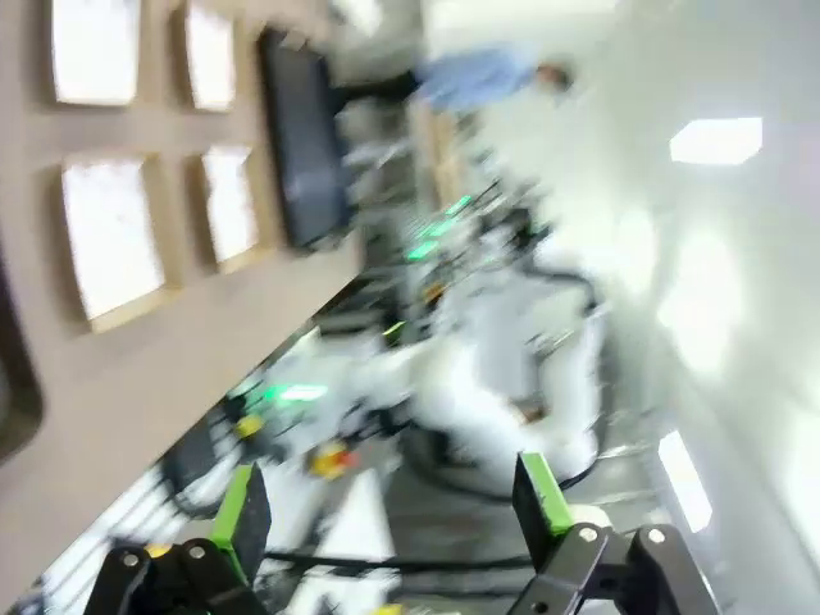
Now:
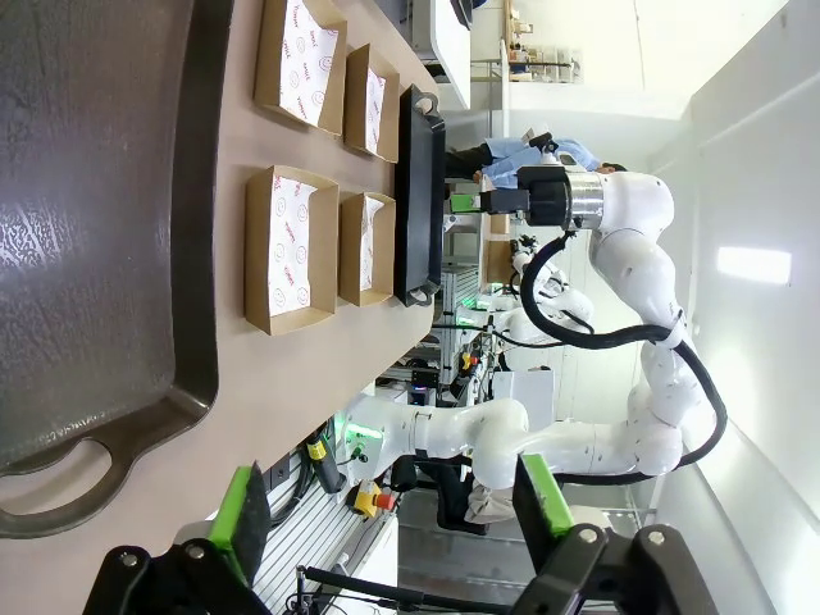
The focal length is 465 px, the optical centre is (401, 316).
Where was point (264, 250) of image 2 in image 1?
[74, 247]
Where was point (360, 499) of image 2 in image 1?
[318, 462]
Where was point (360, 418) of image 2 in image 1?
[298, 381]
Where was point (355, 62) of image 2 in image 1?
[180, 17]
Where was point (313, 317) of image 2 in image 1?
[160, 299]
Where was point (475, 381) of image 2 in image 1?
[439, 315]
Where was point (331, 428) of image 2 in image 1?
[262, 401]
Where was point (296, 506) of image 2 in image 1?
hidden
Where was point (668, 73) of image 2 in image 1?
out of view
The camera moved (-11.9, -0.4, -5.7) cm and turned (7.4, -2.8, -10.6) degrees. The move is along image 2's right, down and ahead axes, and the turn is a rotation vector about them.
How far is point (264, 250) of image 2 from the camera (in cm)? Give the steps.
Same point in image 1: (74, 247)
Lens distortion: too large to triangulate
Depth ≈ 38.2 cm
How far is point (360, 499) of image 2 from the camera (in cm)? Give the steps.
Same point in image 1: (318, 462)
Lens distortion: too large to triangulate
Depth ≈ 110.7 cm
